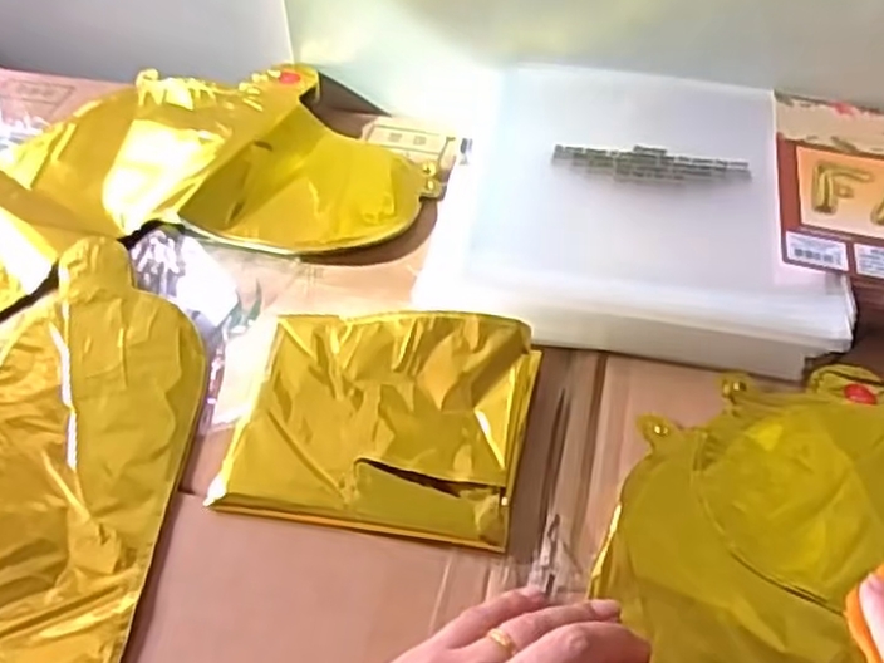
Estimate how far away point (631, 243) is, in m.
0.527
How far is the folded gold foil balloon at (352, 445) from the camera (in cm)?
45.6
